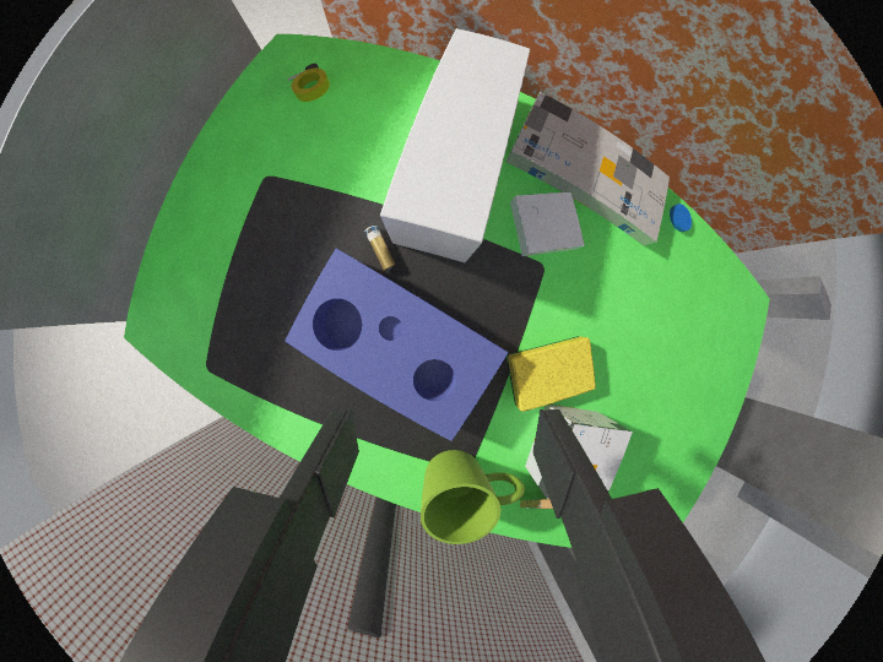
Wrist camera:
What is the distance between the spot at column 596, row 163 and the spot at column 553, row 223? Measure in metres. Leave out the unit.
0.107

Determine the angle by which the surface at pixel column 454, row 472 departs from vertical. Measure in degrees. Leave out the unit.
3

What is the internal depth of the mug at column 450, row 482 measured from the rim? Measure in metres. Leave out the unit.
0.079

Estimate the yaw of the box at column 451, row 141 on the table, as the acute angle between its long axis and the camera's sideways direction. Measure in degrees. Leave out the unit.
75

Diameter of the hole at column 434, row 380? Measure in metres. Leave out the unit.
0.040

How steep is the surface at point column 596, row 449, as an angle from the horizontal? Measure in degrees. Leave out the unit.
0

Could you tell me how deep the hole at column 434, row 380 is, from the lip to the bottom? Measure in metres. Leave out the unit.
0.036

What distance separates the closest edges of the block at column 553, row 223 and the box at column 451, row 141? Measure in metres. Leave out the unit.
0.032

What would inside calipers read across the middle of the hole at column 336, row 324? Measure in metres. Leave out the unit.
0.049

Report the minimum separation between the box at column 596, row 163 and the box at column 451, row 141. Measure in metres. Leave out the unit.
0.016

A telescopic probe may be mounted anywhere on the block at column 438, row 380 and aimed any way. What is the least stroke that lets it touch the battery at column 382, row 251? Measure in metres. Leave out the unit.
0.007

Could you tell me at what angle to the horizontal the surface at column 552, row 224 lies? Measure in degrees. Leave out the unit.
0

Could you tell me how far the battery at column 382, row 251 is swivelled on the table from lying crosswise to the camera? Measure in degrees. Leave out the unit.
64

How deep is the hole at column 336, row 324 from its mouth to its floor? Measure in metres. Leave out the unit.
0.039

